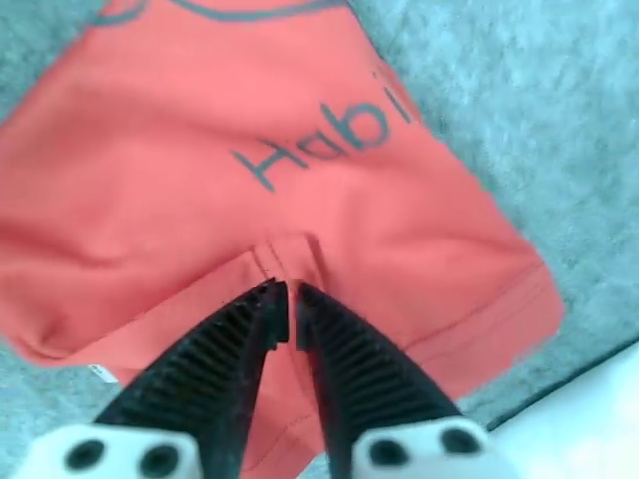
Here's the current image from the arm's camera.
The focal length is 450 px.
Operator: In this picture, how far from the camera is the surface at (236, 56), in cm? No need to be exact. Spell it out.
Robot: twelve centimetres
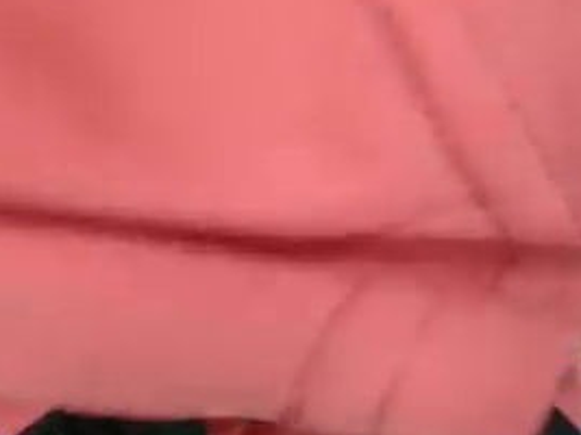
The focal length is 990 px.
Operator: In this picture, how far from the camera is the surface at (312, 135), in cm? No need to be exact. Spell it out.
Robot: thirteen centimetres
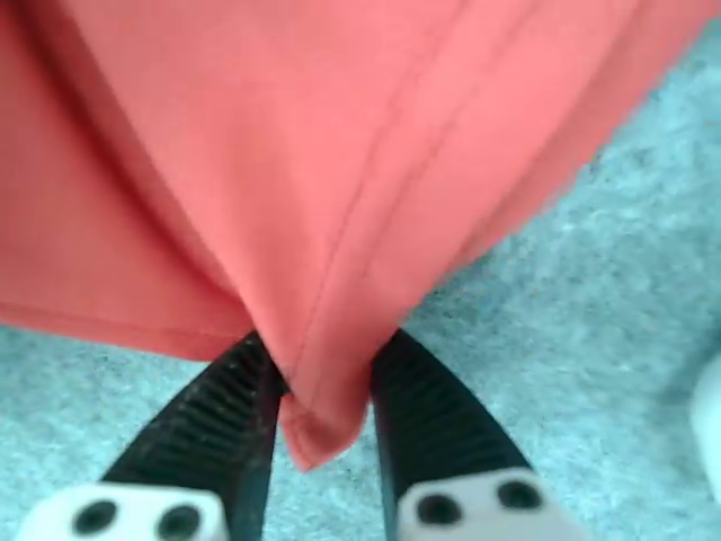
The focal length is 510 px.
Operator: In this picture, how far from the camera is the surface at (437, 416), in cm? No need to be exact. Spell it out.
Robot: ten centimetres
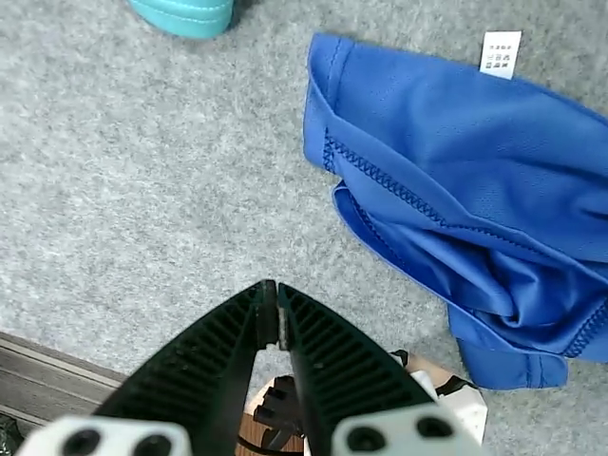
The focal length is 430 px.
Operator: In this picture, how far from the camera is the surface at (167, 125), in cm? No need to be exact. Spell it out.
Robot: twenty centimetres
